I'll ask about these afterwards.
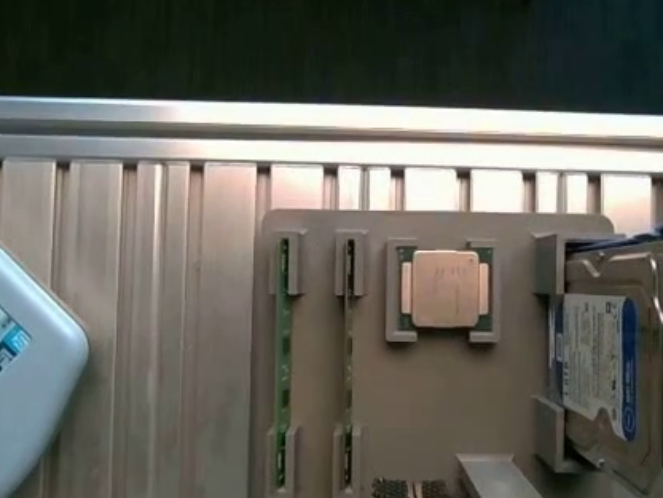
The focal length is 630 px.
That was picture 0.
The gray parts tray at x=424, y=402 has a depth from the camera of thirty-six centimetres.
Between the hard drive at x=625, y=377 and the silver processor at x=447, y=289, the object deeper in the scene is the silver processor.
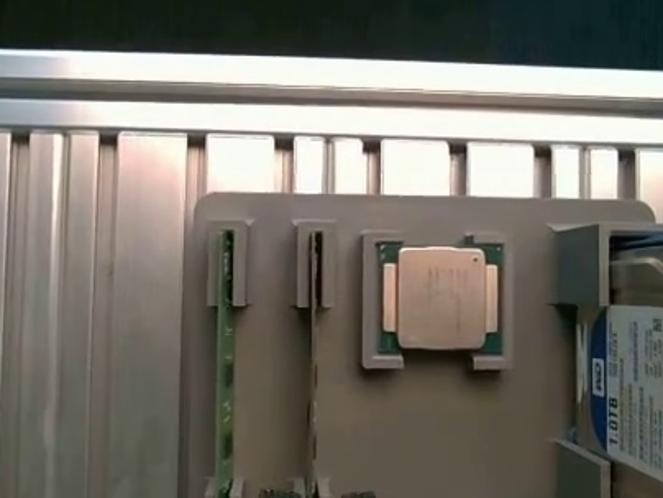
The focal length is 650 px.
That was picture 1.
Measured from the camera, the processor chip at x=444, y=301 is twenty-eight centimetres away.
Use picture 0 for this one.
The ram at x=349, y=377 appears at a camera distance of thirty-six centimetres.
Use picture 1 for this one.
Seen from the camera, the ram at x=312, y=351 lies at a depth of twenty-six centimetres.
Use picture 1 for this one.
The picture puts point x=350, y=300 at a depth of twenty-nine centimetres.
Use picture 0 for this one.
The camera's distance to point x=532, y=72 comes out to one hundred twenty-one centimetres.
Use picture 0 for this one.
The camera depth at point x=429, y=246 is thirty-seven centimetres.
